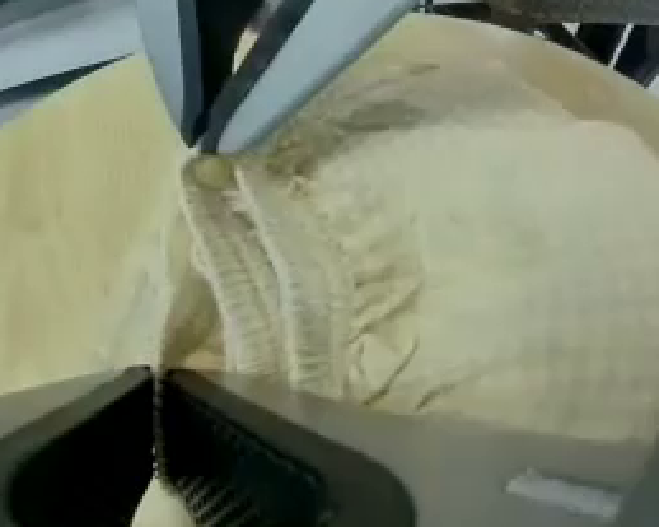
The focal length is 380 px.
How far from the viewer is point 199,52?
0.343 ft

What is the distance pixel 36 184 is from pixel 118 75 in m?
0.106

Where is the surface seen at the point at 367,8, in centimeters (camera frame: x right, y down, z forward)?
(1.5, -6.3, 9.0)

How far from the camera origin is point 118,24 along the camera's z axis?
1219mm

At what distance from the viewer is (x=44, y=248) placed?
0.499ft

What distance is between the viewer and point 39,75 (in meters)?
1.056

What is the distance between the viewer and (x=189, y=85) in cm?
10.8

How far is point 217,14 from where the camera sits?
10.6cm

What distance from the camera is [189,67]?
0.105 meters

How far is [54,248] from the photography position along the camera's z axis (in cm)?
15.3

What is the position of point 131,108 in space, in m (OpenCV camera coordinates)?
(-0.117, -0.096, 0.200)

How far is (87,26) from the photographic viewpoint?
120.5 centimetres

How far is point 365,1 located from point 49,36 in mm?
1843

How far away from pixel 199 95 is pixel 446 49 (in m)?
0.195

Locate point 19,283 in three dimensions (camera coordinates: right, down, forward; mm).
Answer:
(-142, 17, 142)
